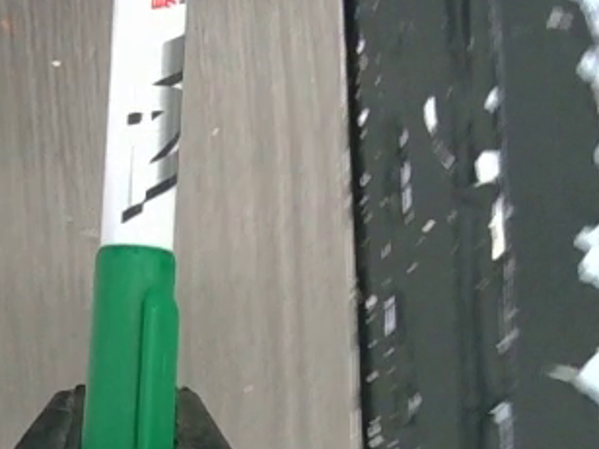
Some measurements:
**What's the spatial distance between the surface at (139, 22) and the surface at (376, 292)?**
approximately 28.0 centimeters

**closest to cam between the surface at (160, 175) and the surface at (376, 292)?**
the surface at (160, 175)

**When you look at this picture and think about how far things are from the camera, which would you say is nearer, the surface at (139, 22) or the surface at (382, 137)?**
the surface at (139, 22)

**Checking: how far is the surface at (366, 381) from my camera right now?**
approximately 38.2 centimeters

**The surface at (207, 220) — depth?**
approximately 37.8 centimeters

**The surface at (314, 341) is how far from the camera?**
approximately 38.0 centimeters

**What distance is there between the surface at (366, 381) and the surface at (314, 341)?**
approximately 2.9 centimeters

